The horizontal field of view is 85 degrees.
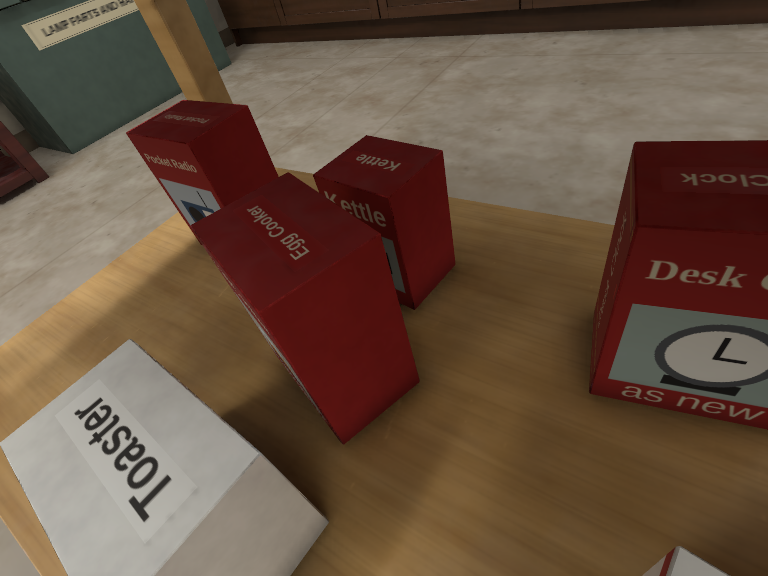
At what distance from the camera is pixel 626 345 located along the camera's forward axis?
1.175ft

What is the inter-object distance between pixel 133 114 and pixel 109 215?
3.075 feet

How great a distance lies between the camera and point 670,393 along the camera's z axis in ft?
1.256

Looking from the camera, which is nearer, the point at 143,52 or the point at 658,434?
the point at 658,434

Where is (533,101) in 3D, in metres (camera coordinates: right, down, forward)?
(0.474, -0.591, 1.322)

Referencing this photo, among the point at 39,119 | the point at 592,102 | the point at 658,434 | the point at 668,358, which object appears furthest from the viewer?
the point at 39,119

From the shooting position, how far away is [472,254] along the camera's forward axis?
1.990ft

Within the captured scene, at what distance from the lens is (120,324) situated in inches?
25.97

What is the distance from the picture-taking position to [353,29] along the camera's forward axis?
7.119ft

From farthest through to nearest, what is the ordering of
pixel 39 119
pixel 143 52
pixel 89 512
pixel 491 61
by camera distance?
pixel 143 52 > pixel 39 119 > pixel 491 61 > pixel 89 512

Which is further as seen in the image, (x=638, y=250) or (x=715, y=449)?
(x=715, y=449)

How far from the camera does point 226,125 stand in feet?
1.881

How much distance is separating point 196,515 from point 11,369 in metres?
0.589

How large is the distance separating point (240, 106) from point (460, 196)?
607 mm

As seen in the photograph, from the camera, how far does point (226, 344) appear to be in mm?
582

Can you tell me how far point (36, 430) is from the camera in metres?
0.336

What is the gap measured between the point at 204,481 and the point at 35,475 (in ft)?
0.463

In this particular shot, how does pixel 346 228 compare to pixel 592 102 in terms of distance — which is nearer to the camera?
pixel 346 228

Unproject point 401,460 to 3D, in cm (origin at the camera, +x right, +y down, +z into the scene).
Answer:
(1.8, 17.4, 42.1)

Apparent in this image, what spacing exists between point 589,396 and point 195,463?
0.368 metres

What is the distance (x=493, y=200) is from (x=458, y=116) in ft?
1.600

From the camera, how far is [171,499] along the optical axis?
0.272m

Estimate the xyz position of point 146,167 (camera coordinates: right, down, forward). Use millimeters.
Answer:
(-906, -460, 1591)
